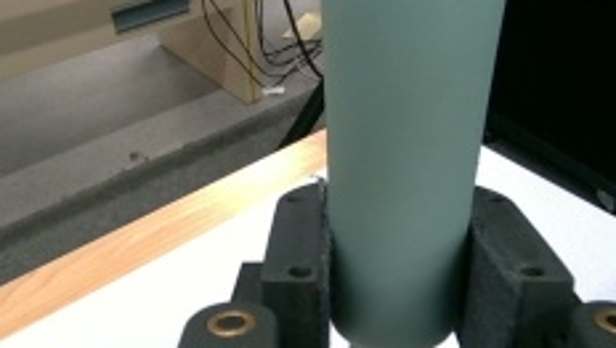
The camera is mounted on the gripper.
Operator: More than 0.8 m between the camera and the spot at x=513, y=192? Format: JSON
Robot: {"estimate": false}
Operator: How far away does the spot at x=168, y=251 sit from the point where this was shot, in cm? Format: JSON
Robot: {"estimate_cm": 50.2}
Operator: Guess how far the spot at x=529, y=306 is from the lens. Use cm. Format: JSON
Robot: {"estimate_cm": 7.2}
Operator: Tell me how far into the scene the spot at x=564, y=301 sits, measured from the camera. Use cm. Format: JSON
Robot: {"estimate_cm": 7.2}
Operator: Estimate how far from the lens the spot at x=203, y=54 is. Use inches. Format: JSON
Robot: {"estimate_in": 76.3}
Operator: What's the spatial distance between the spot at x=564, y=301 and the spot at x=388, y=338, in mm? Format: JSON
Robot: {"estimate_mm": 28}
